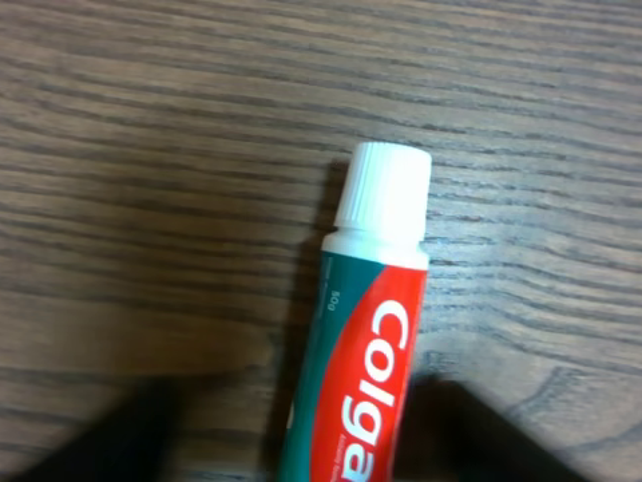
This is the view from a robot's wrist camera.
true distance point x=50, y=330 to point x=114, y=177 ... 4.0 cm
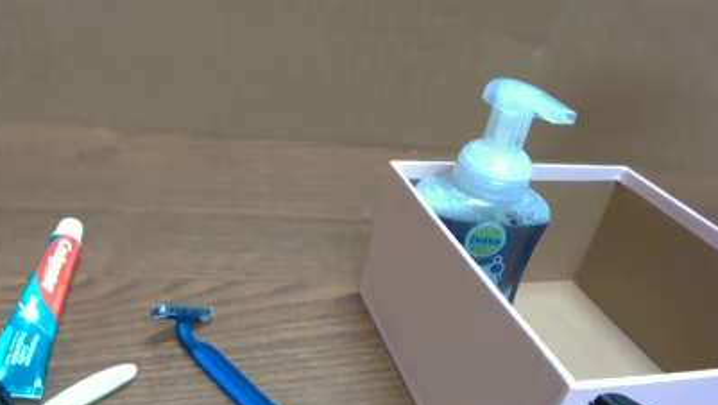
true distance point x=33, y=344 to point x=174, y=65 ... 33.8 cm
